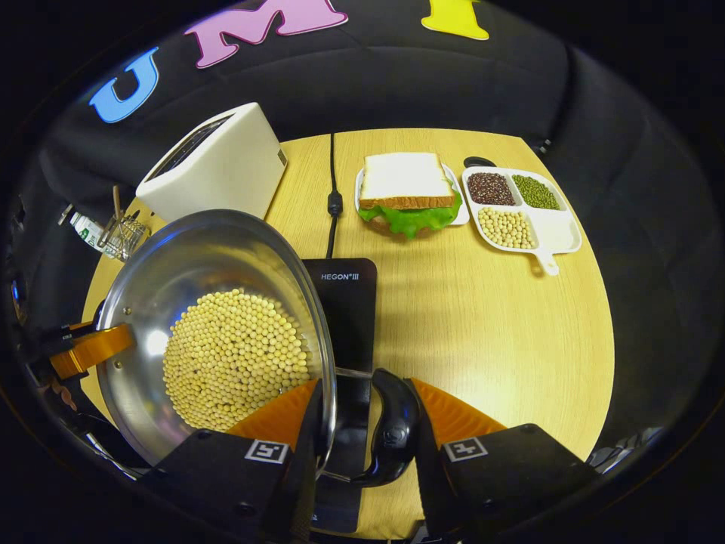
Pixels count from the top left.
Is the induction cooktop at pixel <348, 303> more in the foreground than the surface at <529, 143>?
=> Yep
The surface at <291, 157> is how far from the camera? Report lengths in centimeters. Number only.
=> 39.9
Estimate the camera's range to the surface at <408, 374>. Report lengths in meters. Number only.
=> 0.195
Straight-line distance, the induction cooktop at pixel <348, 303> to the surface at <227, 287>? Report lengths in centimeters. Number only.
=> 12.1
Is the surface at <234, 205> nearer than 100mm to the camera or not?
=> Nope
